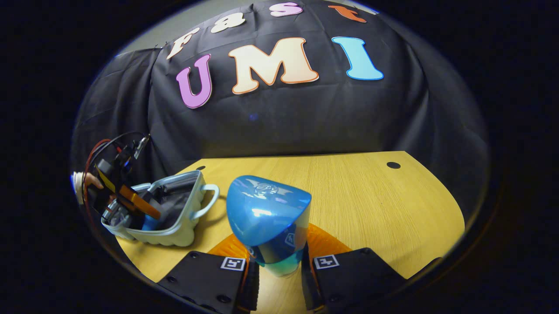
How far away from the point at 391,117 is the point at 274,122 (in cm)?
53.4

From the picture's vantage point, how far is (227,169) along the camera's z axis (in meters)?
0.607

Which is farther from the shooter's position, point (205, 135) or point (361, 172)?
point (205, 135)

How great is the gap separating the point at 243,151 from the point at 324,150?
0.387 m

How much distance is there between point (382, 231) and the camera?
0.651 ft

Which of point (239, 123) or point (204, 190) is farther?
point (239, 123)

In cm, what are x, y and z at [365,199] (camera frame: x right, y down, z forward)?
(22.1, 11.5, 30.3)

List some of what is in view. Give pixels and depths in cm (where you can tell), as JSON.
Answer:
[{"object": "blue bottle", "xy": [268, 214], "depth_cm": 6.3}, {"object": "suitcase handle", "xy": [210, 200]}, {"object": "yellow wooden table", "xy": [371, 205], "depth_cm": 27.8}]

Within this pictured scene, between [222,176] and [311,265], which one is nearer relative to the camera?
[311,265]

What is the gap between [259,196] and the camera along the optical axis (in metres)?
0.072

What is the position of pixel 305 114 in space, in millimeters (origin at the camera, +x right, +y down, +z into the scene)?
(101, -214, 538)

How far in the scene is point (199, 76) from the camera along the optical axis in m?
0.525

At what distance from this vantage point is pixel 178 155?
81.4cm

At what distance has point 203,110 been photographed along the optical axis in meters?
0.616

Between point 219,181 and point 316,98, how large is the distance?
541 millimetres

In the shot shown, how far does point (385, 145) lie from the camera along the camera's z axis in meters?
0.508

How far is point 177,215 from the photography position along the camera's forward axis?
30.0 cm

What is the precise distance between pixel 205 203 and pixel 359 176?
0.502 metres
